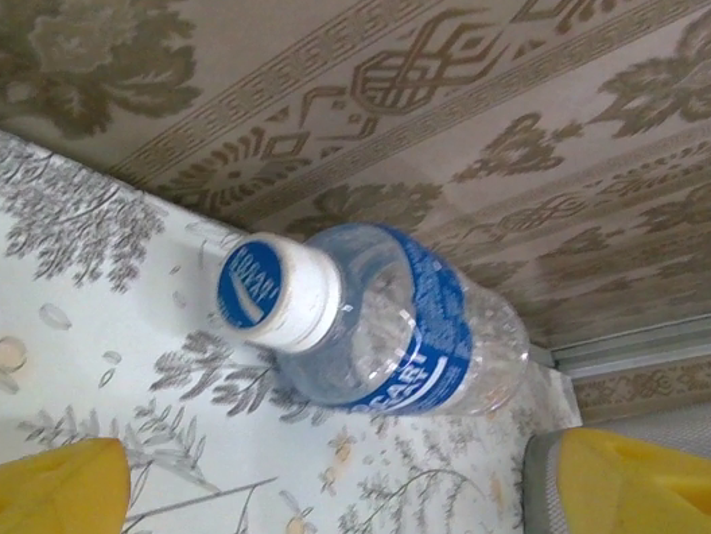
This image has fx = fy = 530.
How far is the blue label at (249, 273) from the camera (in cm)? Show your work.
True span: about 2.4 cm
Endpoints: (249, 242), (249, 327)
Span in pixels = 327 - 242 = 85 px
Depth = focal length * true span / span in pixels = 530 * 2.4 / 85 = 15.0 cm
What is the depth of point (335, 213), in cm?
23.1
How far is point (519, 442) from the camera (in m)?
0.404
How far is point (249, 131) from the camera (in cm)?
16.8
